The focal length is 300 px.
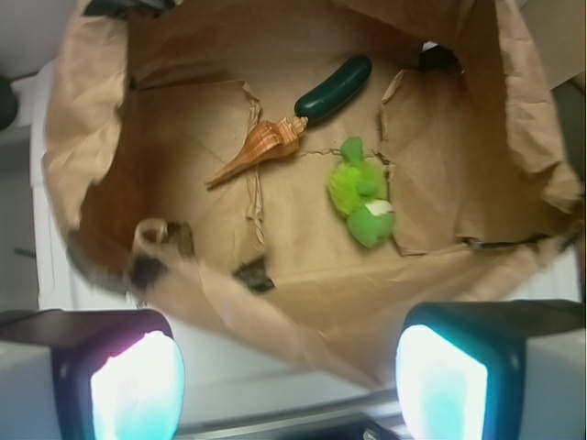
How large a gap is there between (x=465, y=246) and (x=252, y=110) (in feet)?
0.60

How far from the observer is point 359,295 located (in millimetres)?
199

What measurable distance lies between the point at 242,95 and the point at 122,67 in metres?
0.12

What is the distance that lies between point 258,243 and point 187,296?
0.368 ft

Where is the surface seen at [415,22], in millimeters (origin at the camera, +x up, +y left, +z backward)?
(130, -88, -184)

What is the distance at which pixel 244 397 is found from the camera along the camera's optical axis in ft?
0.68

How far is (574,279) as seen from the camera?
242mm

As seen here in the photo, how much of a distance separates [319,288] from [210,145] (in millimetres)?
130

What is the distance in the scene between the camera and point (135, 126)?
219 millimetres

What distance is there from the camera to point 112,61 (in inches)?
4.83

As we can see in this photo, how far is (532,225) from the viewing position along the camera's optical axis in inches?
6.00

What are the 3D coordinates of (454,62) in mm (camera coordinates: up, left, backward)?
(121, -132, -216)

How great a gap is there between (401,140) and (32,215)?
11.23 inches

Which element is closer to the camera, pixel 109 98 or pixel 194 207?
pixel 109 98

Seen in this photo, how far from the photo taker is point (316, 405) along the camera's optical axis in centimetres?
21.2

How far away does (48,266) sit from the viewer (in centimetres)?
20.6

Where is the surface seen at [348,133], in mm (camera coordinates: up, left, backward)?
(71, -53, -233)

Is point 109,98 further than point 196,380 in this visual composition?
No

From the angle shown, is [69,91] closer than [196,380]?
Yes

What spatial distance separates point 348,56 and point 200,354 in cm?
24.8

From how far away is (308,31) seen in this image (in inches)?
8.62
